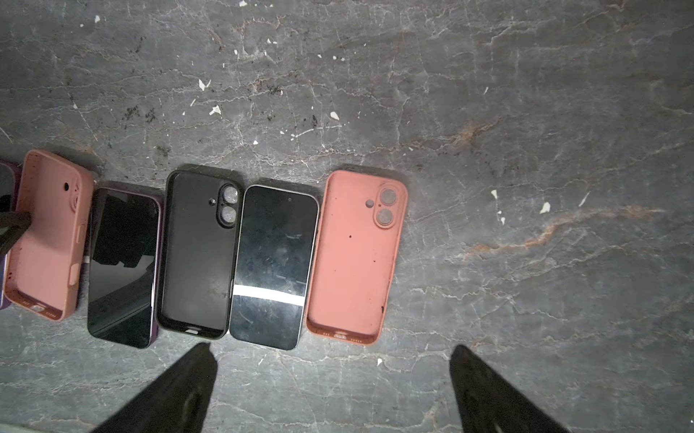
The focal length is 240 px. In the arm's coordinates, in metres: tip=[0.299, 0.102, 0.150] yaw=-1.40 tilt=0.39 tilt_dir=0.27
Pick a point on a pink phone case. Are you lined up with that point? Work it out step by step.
Pink phone case: pixel (358, 244)
Going straight down, the gripper lands at: (341, 261)
Error right in the image ≈ 0.016 m
Error up in the image ≈ 0.016 m
Image right, in the arm's axes = (cos(yaw), sin(yaw)) = (cos(-1.40), sin(-1.40)) = (0.170, -0.985)
Image up, in the arm's axes = (-sin(yaw), cos(yaw)) = (0.985, 0.170)
Move = error right · image right + error up · image up = 0.016 · (0.170, -0.985) + 0.016 · (0.985, 0.170) = (0.018, -0.013) m
New position = tip + move = (0.299, 0.102) + (0.018, -0.013) = (0.317, 0.089) m
Distance to move = √(0.018² + (-0.013)²) = 0.022 m
Lined up (within 0.02 m)? 0.022 ≥ 0.02, so no
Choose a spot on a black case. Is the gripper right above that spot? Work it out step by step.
Black case: pixel (198, 244)
Going straight down, the gripper lands at: (341, 261)
Error right in the image ≈ -0.141 m
Error up in the image ≈ 0.013 m
Image right, in the arm's axes = (cos(yaw), sin(yaw)) = (cos(-1.40), sin(-1.40)) = (0.170, -0.985)
Image up, in the arm's axes = (-sin(yaw), cos(yaw)) = (0.985, 0.170)
Move = error right · image right + error up · image up = -0.141 · (0.170, -0.985) + 0.013 · (0.985, 0.170) = (-0.011, 0.141) m
New position = tip + move = (0.299, 0.102) + (-0.011, 0.141) = (0.288, 0.243) m
Distance to move = √((-0.011)² + 0.141²) = 0.141 m
Lined up (within 0.02 m)? 0.141 ≥ 0.02, so no
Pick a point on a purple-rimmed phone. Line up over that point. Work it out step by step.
Purple-rimmed phone: pixel (121, 262)
Going straight down, the gripper lands at: (341, 261)
Error right in the image ≈ -0.220 m
Error up in the image ≈ -0.006 m
Image right, in the arm's axes = (cos(yaw), sin(yaw)) = (cos(-1.40), sin(-1.40)) = (0.170, -0.985)
Image up, in the arm's axes = (-sin(yaw), cos(yaw)) = (0.985, 0.170)
Move = error right · image right + error up · image up = -0.220 · (0.170, -0.985) + (-0.006) · (0.985, 0.170) = (-0.043, 0.216) m
New position = tip + move = (0.299, 0.102) + (-0.043, 0.216) = (0.256, 0.318) m
Distance to move = √((-0.043)² + 0.216²) = 0.220 m
Lined up to begin with (within 0.02 m)? 0.220 ≥ 0.02, so no
